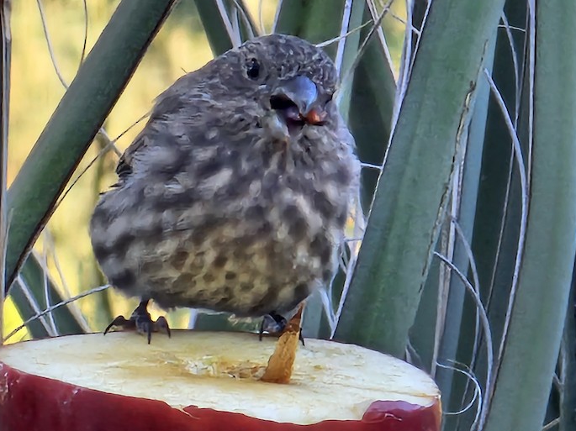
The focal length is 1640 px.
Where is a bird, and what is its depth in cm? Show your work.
Location: (232, 188)
Edges: (138, 331), (323, 52)
Size in pixels = √((323 − 138)² + (331 − 52)²) = 335 px
Real size ≈ 6.7 cm
Depth = focal length × real size / size in pixels = 1640 × 6.7 / 335 = 32.8 cm
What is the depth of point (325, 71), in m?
0.32
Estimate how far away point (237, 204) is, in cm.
32.1
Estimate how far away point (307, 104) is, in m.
0.32
